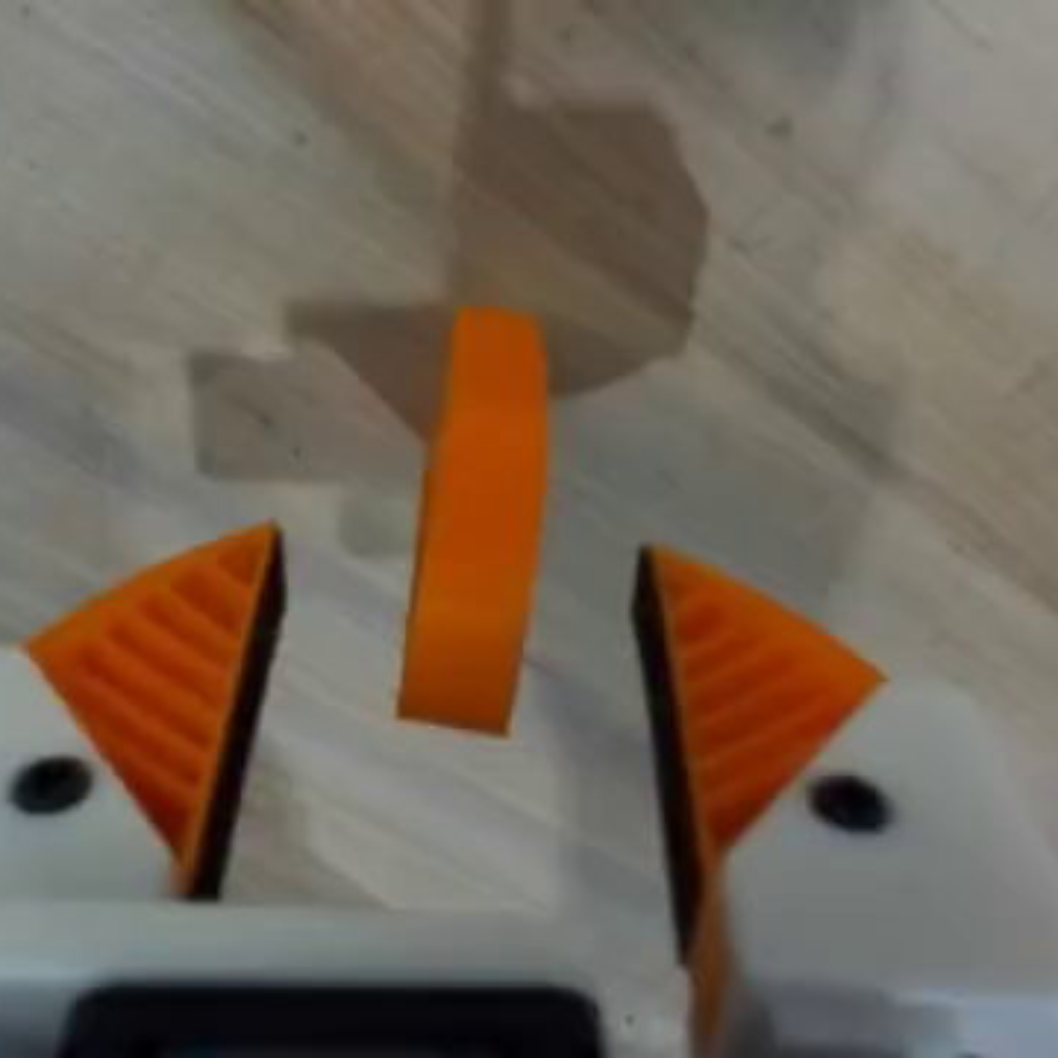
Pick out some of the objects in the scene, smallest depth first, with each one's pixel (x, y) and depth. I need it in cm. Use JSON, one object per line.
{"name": "small metal screw", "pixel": [60, 783], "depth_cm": 11.8}
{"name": "small metal screw", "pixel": [853, 803], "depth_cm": 12.1}
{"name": "orange rectangular block", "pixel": [486, 477], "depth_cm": 18.4}

